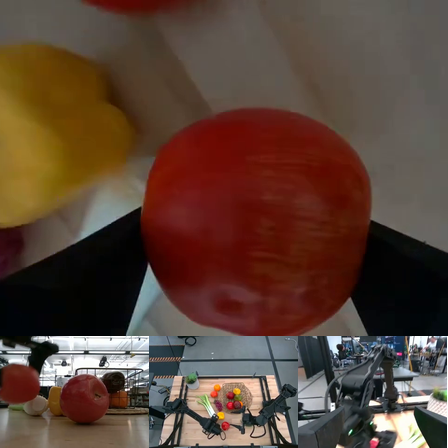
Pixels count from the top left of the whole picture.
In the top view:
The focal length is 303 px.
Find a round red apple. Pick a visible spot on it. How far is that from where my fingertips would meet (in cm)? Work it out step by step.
Where the fingertips would meet: pixel (245, 223), depth ≈ 11.0 cm
Round red apple: pixel (258, 219), depth ≈ 6.7 cm
Ahead = object depth - fingertip depth = 6.7 - 11.0 = -4.3 cm
Right of the fingertips ≈ -0.1 cm
Down from the fingertips ≈ -0.8 cm
Straight-line distance = sqrt(ahead^2 + right^2 + down^2) = sqrt((-4.3)^2 + (-0.1)^2 + (-0.8)^2) = 4.4 cm
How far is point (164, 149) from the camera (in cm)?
8.4
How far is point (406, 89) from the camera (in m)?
0.14
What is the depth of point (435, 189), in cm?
15.8
